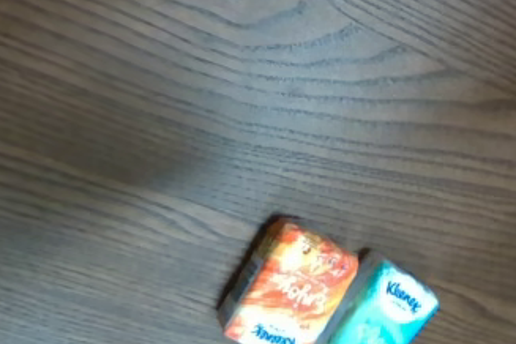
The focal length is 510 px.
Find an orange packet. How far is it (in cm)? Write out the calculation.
Position in the image: (281, 300)
Edge pixels: (244, 268), (328, 318)
Apparent span = √((328 − 244)² + (318 − 268)²) = 98 px
Real span ≈ 5.7 cm
Depth = focal length × real span / apparent span = 510 × 5.7 / 98 = 29.7 cm
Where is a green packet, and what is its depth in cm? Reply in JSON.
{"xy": [390, 306], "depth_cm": 29.9}
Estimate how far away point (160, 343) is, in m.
0.313
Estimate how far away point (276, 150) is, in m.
0.288
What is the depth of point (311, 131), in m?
0.288
